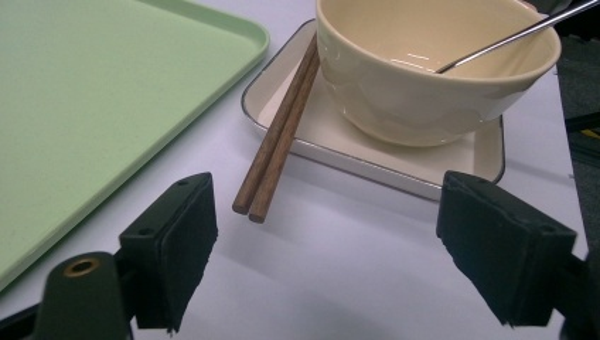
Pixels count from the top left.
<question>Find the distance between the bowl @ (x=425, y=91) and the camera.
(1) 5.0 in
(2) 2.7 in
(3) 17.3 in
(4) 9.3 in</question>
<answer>(1)</answer>
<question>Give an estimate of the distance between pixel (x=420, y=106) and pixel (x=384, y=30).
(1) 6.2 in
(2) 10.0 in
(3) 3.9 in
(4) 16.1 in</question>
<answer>(3)</answer>
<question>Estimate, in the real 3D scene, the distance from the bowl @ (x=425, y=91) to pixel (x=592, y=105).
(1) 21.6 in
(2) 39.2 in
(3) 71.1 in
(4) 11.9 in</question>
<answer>(3)</answer>
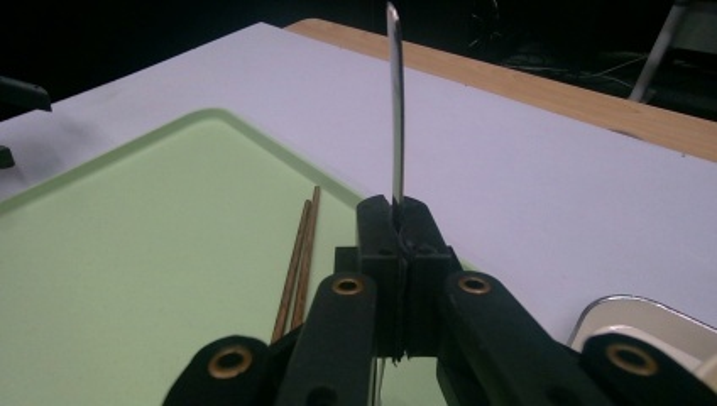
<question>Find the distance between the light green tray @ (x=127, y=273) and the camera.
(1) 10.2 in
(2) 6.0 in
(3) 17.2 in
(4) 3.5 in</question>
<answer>(1)</answer>
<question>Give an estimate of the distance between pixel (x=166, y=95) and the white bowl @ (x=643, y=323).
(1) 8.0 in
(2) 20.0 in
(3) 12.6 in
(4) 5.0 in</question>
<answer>(2)</answer>
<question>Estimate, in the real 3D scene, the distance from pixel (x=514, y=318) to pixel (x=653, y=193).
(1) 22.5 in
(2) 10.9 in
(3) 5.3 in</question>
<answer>(2)</answer>
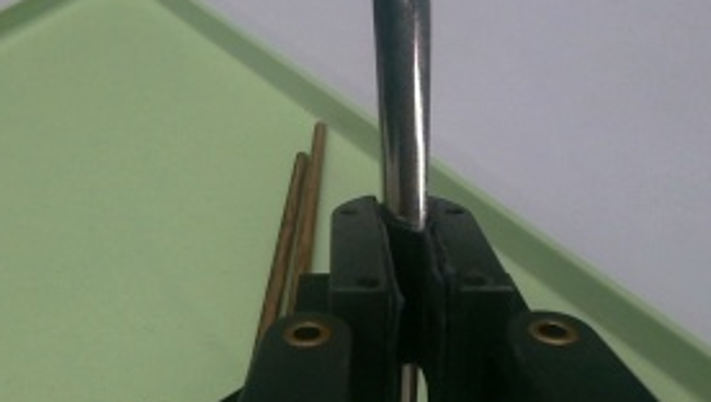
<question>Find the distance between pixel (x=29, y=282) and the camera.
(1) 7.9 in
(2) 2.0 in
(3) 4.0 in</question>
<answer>(1)</answer>
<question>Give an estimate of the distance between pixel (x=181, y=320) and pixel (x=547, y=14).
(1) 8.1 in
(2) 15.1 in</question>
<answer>(1)</answer>
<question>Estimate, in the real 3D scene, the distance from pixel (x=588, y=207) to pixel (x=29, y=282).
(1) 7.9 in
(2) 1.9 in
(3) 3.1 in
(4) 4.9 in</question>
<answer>(1)</answer>
